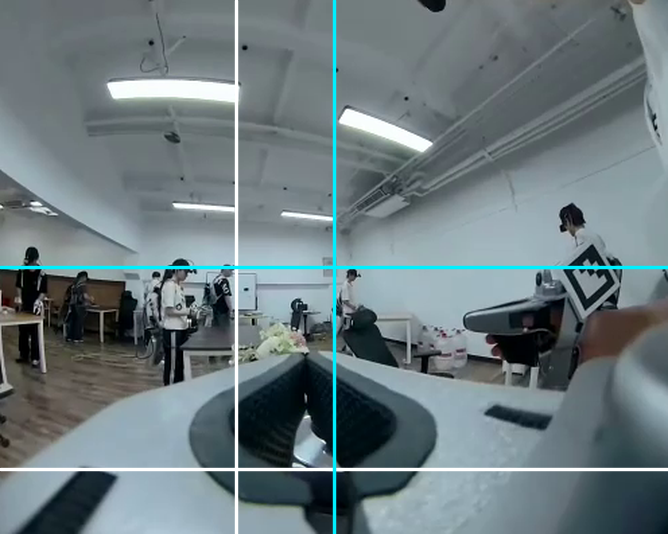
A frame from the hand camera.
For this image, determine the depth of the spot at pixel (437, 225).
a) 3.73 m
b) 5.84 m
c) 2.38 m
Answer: a) 3.73 m
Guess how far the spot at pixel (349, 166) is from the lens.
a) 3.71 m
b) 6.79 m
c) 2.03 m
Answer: a) 3.71 m
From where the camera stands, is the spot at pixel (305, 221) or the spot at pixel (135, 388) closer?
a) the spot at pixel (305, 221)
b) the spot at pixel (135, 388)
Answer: b) the spot at pixel (135, 388)
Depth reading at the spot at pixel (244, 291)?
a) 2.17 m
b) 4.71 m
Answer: b) 4.71 m
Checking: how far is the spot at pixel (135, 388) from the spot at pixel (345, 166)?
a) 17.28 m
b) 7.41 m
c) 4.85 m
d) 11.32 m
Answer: c) 4.85 m
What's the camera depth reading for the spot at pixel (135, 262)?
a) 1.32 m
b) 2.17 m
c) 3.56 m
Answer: c) 3.56 m
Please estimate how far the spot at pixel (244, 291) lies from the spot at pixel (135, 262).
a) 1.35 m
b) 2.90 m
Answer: b) 2.90 m
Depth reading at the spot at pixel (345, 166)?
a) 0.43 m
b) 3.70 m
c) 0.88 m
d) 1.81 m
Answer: b) 3.70 m
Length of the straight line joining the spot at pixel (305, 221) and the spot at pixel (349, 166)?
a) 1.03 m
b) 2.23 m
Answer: b) 2.23 m
